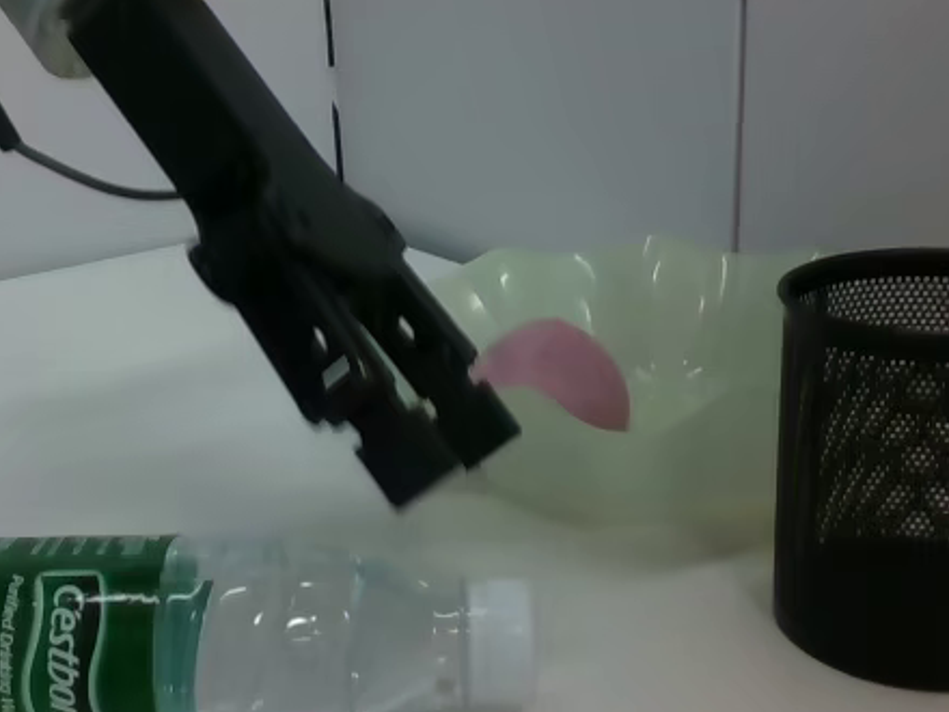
Of left or right, which half of the picture lacks the bottle @ (154, 650)?
Answer:
Right.
Sharing only one half of the picture, right or left, which half would mostly leave out the bottle @ (154, 650)?
Answer:
Right.
At the same distance, could all of the bottle @ (154, 650) be captured in a frame sized to just contain the white cap @ (499, 603)?
Answer:
No.
